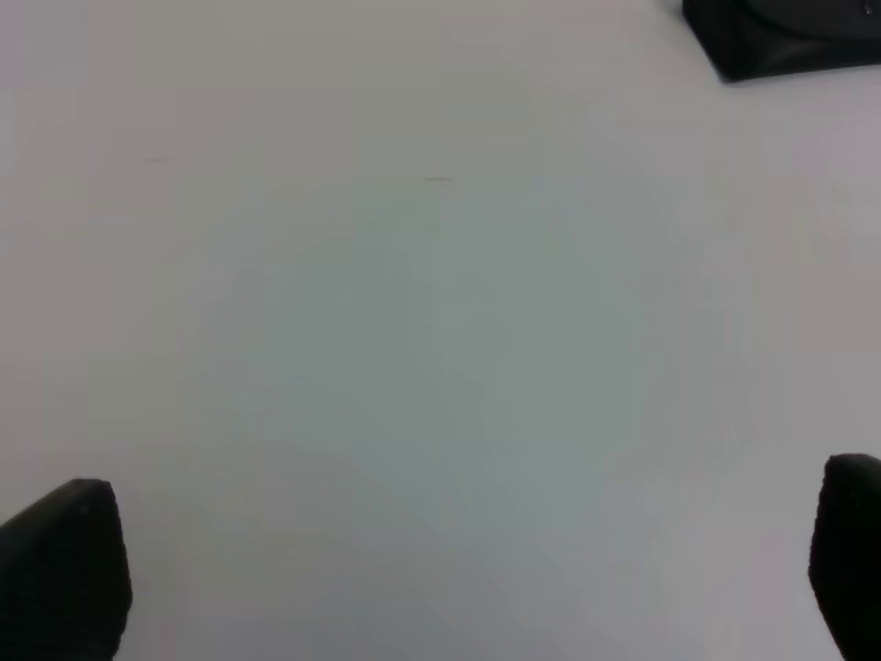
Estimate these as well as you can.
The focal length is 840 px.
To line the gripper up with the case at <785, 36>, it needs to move 18.8cm to the right.
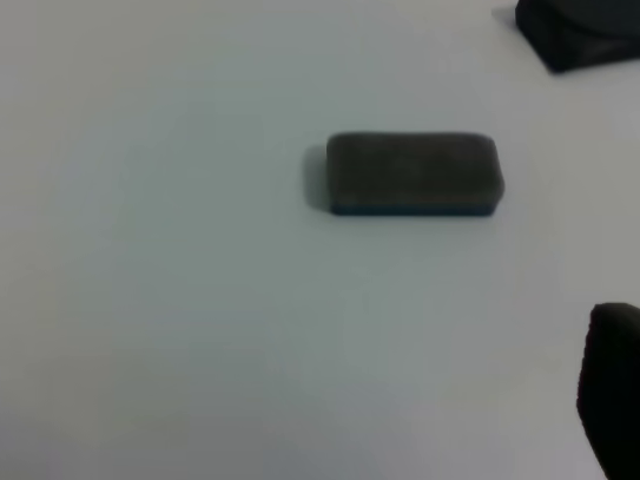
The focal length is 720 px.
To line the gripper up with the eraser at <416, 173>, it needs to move 9.7cm to the right.
